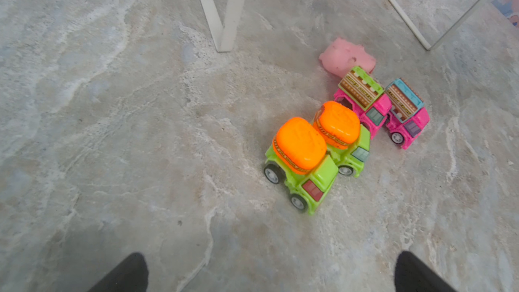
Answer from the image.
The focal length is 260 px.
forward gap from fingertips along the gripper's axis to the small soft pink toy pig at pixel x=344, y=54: 16.5 centimeters
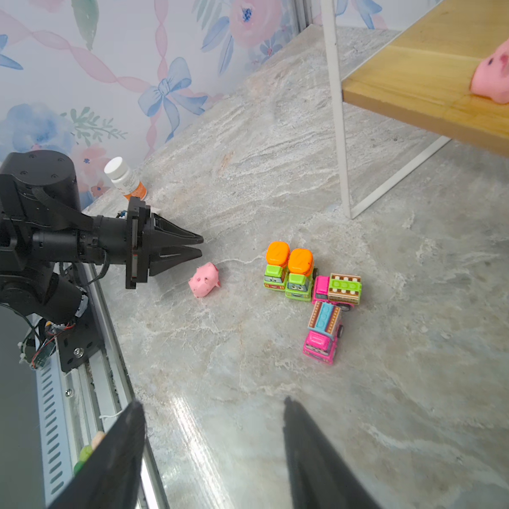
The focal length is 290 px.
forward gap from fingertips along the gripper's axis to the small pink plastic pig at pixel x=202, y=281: 25.8 centimeters
